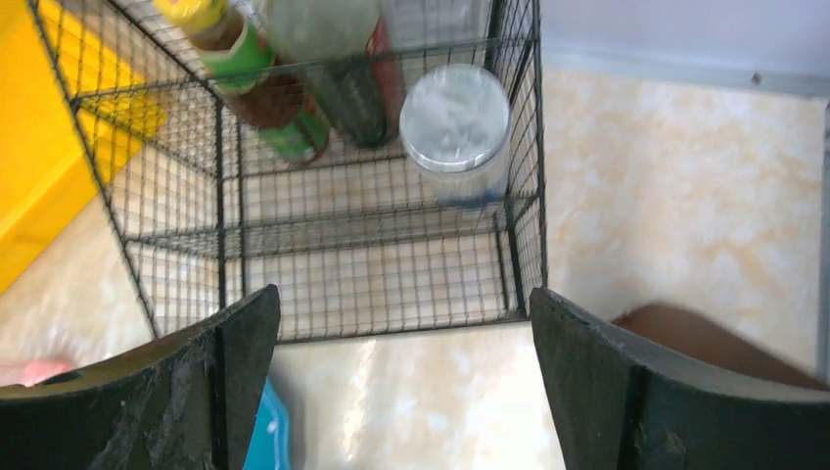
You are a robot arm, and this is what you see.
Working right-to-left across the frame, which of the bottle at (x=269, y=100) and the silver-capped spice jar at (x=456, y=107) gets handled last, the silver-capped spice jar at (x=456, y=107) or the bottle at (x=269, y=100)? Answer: the bottle
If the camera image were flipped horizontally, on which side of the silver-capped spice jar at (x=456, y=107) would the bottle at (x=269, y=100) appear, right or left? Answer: right
